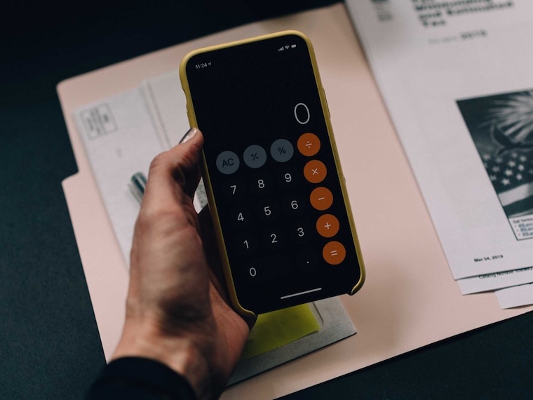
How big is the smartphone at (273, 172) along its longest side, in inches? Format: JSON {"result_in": 6}
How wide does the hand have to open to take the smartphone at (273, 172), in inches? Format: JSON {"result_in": 3}
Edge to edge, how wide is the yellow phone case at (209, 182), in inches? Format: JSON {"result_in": 3}
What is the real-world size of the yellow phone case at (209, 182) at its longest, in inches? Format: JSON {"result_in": 6}
